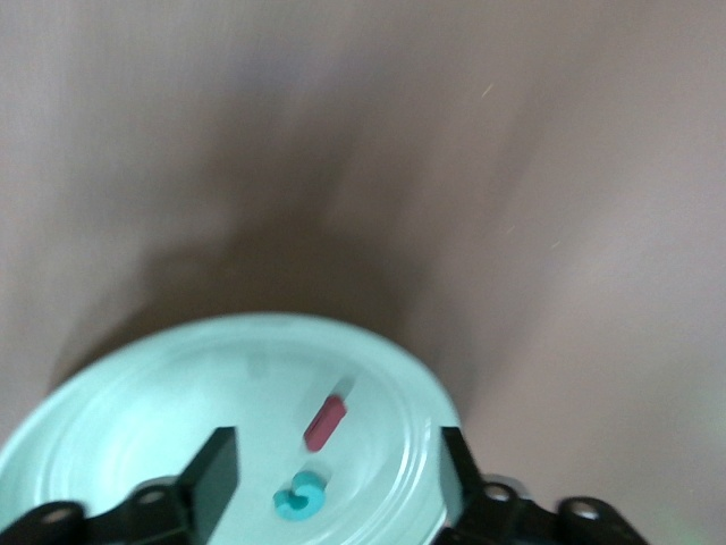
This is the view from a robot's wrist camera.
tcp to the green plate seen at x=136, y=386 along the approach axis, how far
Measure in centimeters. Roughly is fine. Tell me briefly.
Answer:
Something like 1 cm.
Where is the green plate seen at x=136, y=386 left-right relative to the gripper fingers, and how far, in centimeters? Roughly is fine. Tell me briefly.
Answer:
Probably 8 cm to the left.
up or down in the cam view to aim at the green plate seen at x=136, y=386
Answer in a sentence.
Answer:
The answer is up.
